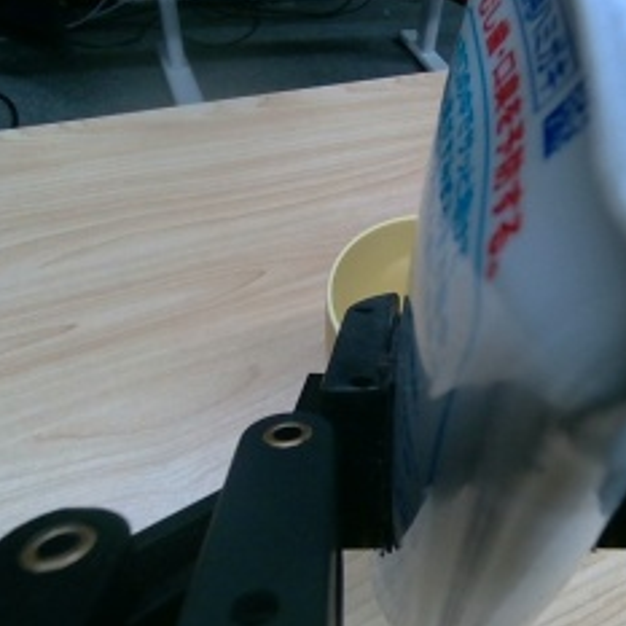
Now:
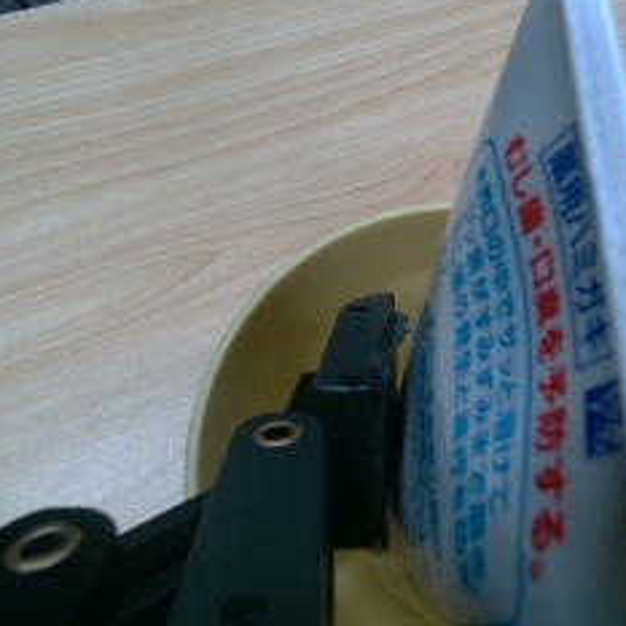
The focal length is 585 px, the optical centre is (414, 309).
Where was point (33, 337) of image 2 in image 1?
[143, 314]
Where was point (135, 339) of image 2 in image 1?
[212, 319]
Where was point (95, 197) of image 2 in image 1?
[179, 234]
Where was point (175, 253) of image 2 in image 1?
[236, 270]
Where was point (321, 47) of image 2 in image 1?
[327, 152]
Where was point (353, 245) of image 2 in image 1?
[387, 231]
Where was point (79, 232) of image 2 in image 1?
[169, 254]
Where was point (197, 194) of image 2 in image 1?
[248, 236]
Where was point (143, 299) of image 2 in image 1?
[216, 296]
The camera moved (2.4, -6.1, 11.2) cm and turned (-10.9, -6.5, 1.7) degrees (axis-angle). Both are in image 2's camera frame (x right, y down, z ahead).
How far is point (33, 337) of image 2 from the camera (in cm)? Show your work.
Same point in image 1: (143, 314)
Lens distortion: small
Without the rotation = (143, 314) rotated by (10.9, 6.5, -1.7) degrees = (215, 211)
Disparity in x = 215 - 33 = 182 px
Pixels from centre = 215 - 414 = -199 px
Depth = (focal length × move right - pixels from centre × move ahead) / disparity = (585 × 2.4 - (-199) × 11.2) / 182 = (1404 - (-2228.8)) / 182 = 3632.8 / 182 = 20.0 cm
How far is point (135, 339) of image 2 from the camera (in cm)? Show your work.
Same point in image 1: (212, 319)
Lens distortion: small
Without the rotation = (212, 319) rotated by (10.9, 6.5, -1.7) degrees = (280, 213)
Disparity in x = 280 - 135 = 145 px
Pixels from centre = 280 - 414 = -134 px
Depth = (focal length × move right - pixels from centre × move ahead) / disparity = (585 × 2.4 - (-134) × 11.2) / 145 = (1404 - (-1500.8)) / 145 = 2904.8 / 145 = 20.0 cm
